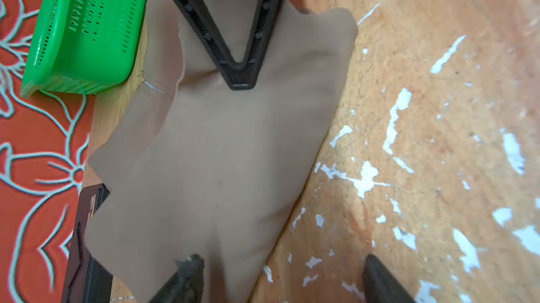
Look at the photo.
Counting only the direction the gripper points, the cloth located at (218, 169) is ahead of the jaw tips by 4.7 centimetres.
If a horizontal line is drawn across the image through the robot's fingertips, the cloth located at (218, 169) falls above it.
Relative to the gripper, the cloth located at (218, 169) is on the left.
